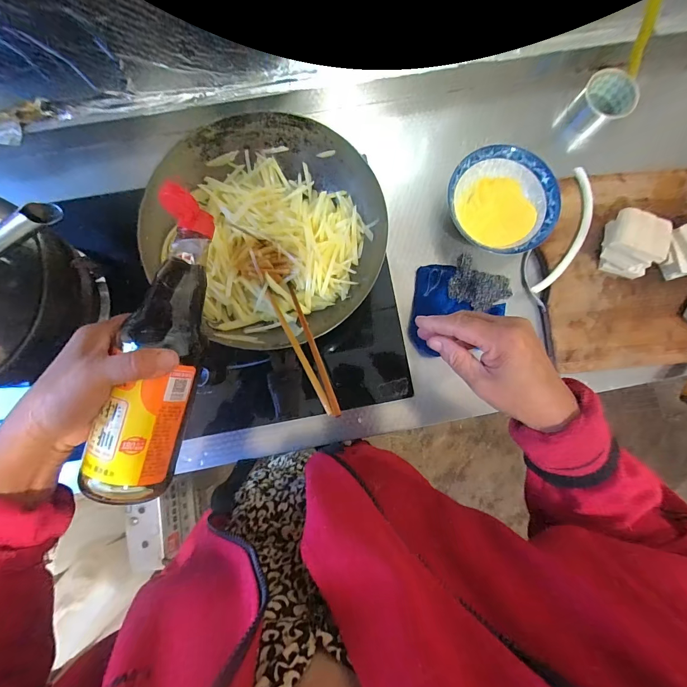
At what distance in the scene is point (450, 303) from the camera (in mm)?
543

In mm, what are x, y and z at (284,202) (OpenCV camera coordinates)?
(-85, -202, 487)

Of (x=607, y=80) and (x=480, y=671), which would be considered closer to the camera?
(x=480, y=671)

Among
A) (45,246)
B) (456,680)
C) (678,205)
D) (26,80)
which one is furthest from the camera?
(678,205)

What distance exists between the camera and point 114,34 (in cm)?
45.8

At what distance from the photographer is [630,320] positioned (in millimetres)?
546

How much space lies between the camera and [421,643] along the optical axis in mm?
170

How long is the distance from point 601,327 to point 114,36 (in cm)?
84.0

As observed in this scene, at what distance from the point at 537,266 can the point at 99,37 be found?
0.729m

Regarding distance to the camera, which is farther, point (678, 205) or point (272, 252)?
point (678, 205)

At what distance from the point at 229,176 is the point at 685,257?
2.379 feet

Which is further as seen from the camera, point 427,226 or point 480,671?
point 427,226

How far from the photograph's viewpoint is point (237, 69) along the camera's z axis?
54.1 cm

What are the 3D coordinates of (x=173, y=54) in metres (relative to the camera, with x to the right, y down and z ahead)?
(-0.251, -0.427, 0.501)

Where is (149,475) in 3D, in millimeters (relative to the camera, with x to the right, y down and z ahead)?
(-153, 104, 268)

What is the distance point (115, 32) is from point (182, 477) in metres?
1.018

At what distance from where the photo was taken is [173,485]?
1003 millimetres

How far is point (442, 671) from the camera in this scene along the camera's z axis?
0.157m

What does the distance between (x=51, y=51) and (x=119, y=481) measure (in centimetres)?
58.5

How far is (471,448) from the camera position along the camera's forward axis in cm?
123.7

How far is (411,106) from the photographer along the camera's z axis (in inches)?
24.69

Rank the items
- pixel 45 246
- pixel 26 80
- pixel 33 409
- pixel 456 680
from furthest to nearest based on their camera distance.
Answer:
1. pixel 26 80
2. pixel 45 246
3. pixel 33 409
4. pixel 456 680

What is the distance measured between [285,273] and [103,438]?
0.287 m
